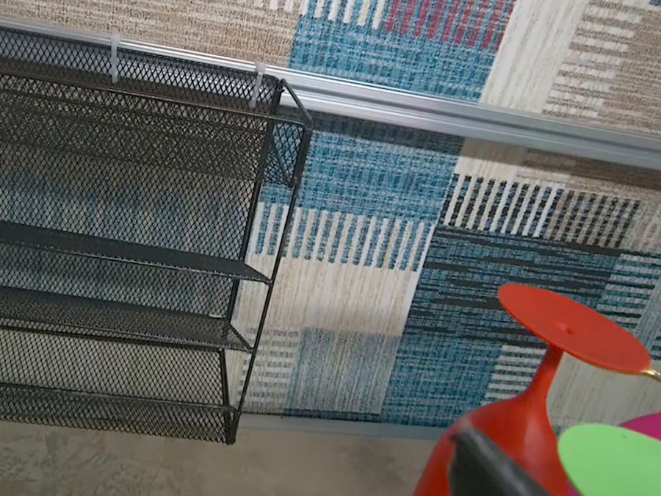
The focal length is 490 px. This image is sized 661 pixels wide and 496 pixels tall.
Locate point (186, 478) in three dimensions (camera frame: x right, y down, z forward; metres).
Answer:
(-0.154, 0.219, 0.522)

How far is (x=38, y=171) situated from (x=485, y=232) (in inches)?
20.33

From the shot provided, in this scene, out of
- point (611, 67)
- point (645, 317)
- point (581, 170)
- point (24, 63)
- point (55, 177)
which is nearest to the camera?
point (24, 63)

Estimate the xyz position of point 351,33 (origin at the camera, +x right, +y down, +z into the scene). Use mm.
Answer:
(18, -201, 486)

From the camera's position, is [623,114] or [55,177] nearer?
[55,177]

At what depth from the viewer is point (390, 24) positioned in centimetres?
49.3

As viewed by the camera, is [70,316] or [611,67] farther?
[611,67]

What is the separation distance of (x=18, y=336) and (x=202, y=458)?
0.760ft

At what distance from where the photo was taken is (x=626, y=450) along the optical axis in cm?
24.6

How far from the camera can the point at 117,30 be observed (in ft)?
1.355

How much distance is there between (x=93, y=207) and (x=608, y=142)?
1.745 ft

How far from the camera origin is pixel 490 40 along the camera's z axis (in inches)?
21.00

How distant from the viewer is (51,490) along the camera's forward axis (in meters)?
0.456

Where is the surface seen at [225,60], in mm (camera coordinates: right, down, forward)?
(-98, -162, 429)

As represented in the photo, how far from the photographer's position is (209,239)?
1.780 feet

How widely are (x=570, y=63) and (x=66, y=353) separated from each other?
23.85 inches

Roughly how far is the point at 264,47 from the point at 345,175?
0.163 meters

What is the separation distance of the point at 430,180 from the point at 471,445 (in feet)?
1.659

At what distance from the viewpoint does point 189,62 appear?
40.8 centimetres

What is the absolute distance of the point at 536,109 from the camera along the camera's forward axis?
1.936 ft

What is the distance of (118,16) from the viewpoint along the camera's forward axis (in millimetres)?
408

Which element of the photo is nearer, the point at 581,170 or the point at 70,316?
the point at 70,316

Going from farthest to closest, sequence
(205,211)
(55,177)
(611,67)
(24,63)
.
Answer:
(611,67) > (205,211) > (55,177) > (24,63)
